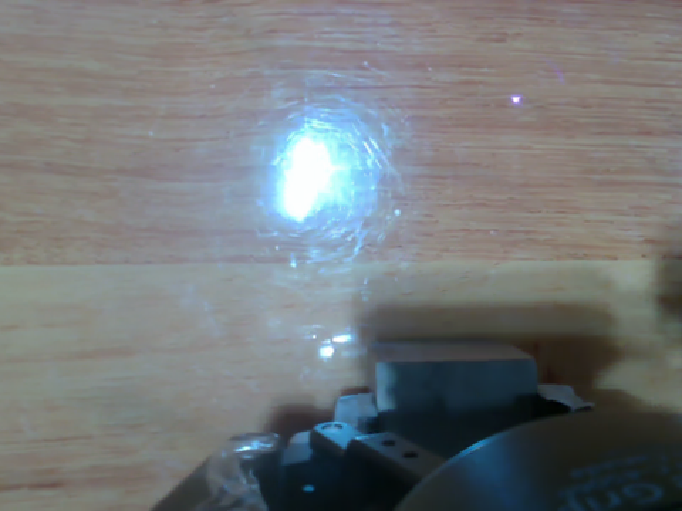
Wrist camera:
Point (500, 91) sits 9.5 inches from the camera.
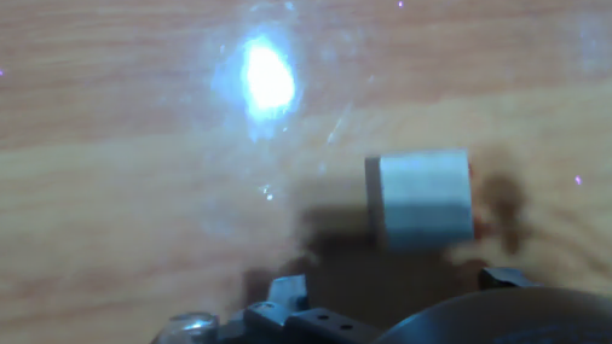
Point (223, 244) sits 13.7 inches from the camera.
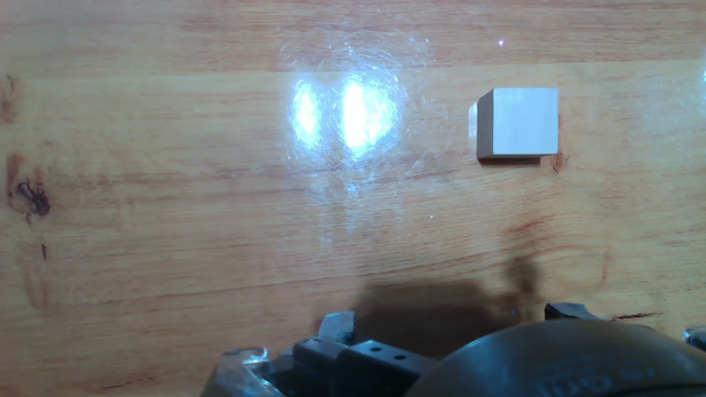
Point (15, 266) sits 16.9 inches from the camera.
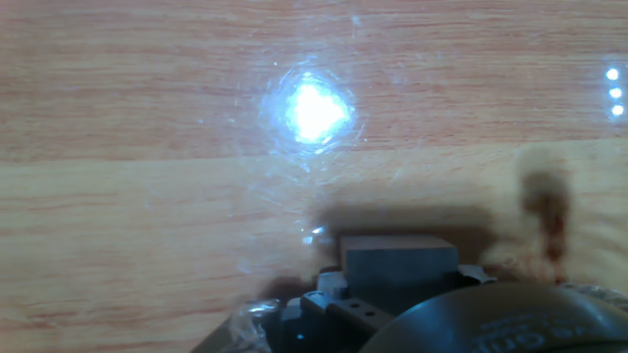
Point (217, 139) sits 9.4 inches from the camera.
